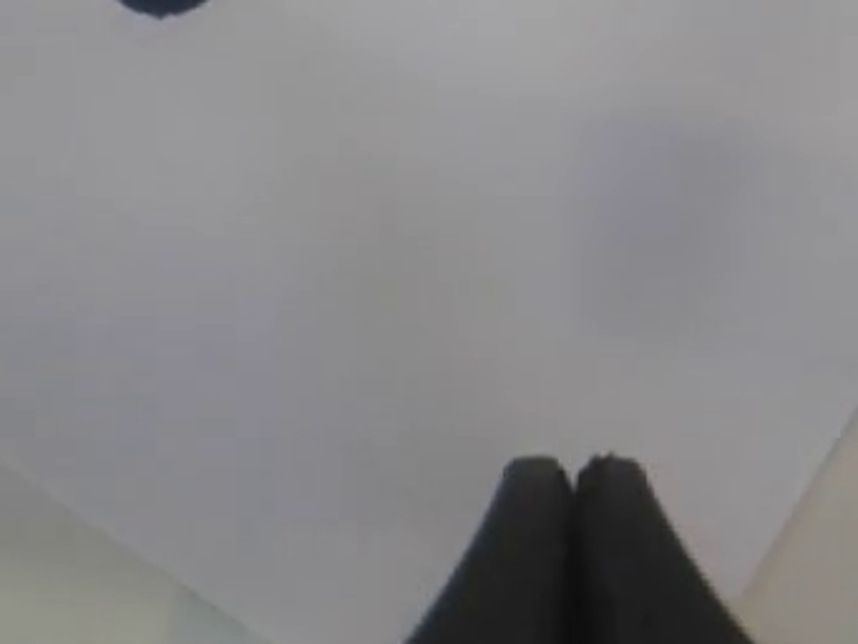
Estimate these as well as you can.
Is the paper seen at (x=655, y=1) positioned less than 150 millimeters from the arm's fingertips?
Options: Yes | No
Yes
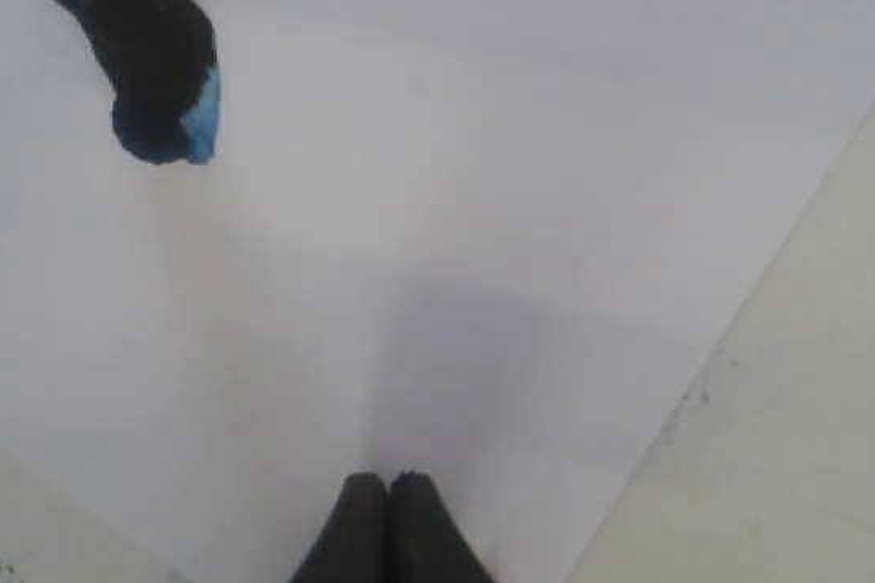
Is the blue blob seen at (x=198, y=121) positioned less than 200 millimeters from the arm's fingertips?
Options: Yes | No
Yes
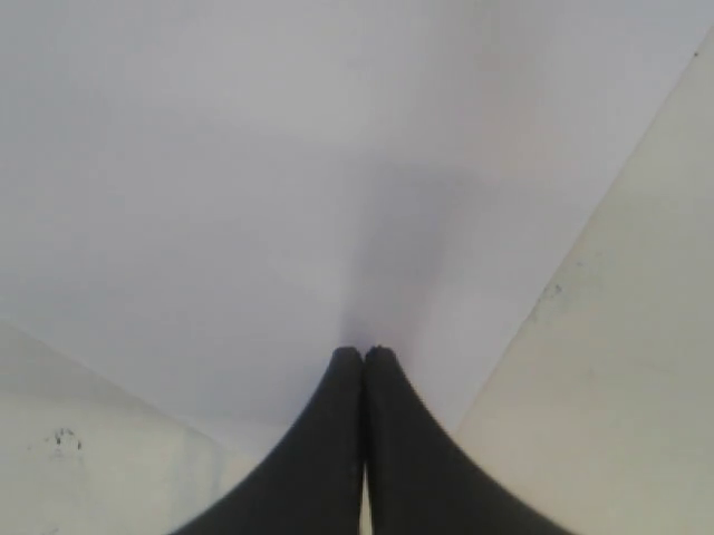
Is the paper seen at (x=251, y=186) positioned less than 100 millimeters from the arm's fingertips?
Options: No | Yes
Yes
